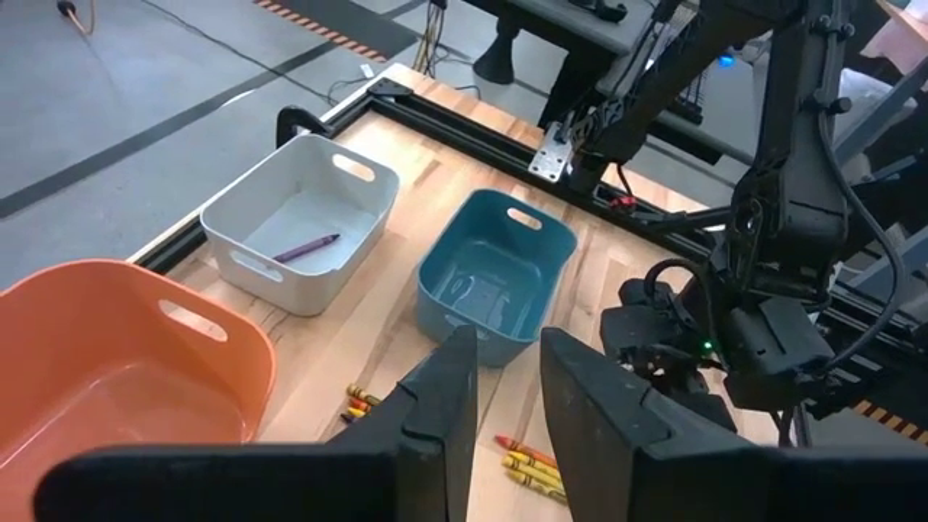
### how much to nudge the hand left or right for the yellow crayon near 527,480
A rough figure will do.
0.04 m right, more or less.

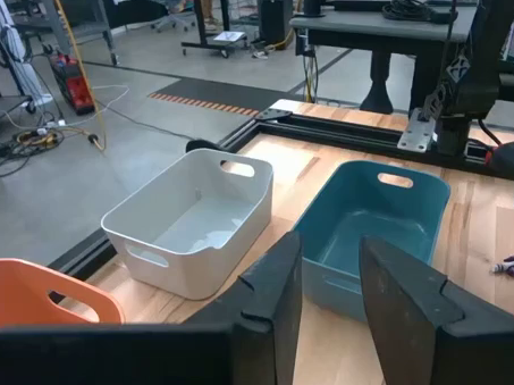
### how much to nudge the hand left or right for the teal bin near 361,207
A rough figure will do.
0.08 m right, more or less.

